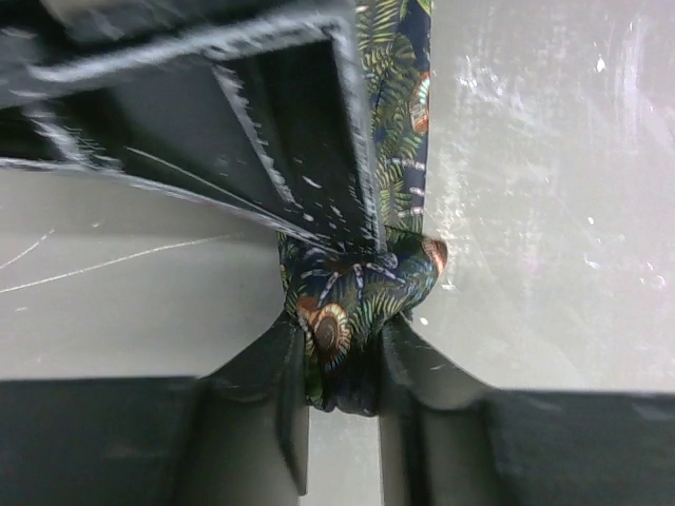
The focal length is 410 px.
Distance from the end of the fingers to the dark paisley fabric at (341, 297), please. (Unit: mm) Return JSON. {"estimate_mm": 36}
